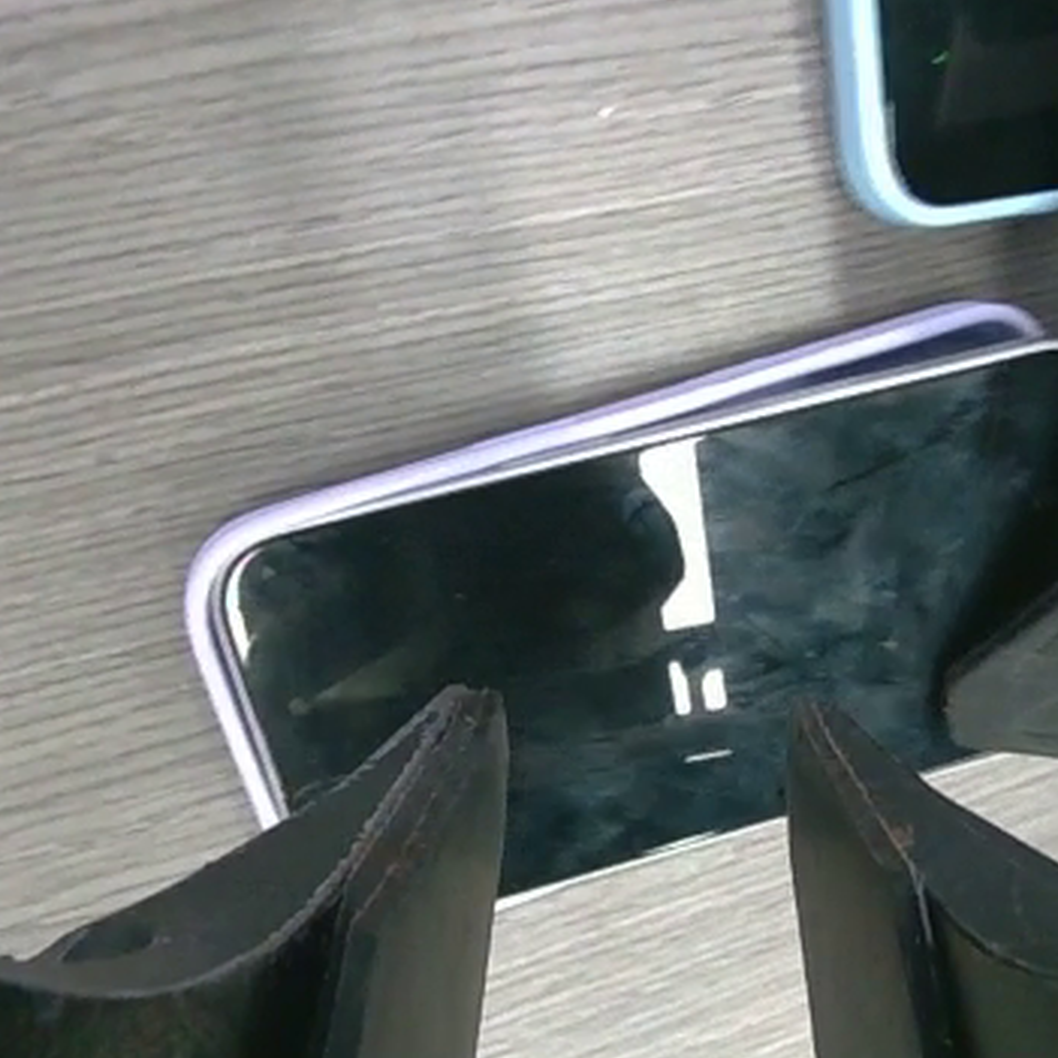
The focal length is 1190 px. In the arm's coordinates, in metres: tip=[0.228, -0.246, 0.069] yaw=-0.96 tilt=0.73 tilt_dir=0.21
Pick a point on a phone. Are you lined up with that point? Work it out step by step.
Phone: pixel (676, 577)
Spot straight below the gripper: (555, 637)
Gap right in the image ≈ 0.019 m
Gap up in the image ≈ 0.008 m
Image right, in the arm's axes = (cos(yaw), sin(yaw)) = (cos(-0.96), sin(-0.96)) = (0.574, -0.819)
Image up, in the arm's axes = (-sin(yaw), cos(yaw)) = (0.819, 0.574)
Move = gap right · image right + gap up · image up = 0.019 · (0.574, -0.819) + 0.008 · (0.819, 0.574) = (0.017, -0.011) m
Goal = tip + move = (0.228, -0.246) + (0.017, -0.011) = (0.245, -0.257) m
Distance to move = √(0.017² + (-0.011)²) = 0.02025 m
Lined up (within 0.02 m)? 0.02025 ≥ 0.02, so no
